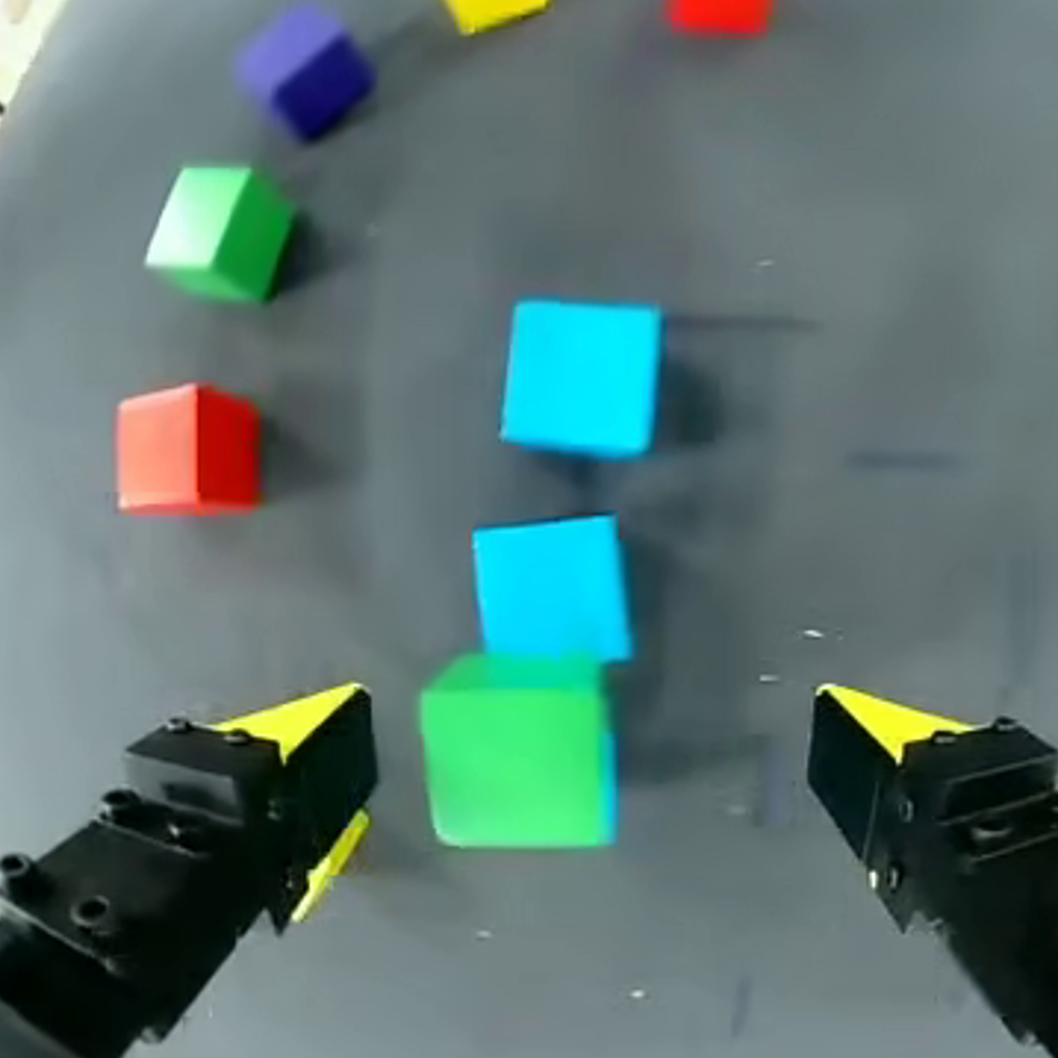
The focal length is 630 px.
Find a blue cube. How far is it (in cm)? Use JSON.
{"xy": [584, 358], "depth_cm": 12.8}
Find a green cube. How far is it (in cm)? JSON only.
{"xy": [514, 726], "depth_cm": 9.4}
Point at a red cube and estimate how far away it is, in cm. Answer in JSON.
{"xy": [193, 437], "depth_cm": 12.8}
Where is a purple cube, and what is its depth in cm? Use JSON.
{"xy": [305, 69], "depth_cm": 13.6}
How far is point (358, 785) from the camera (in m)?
0.091
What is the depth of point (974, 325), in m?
0.159
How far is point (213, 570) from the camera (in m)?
0.155
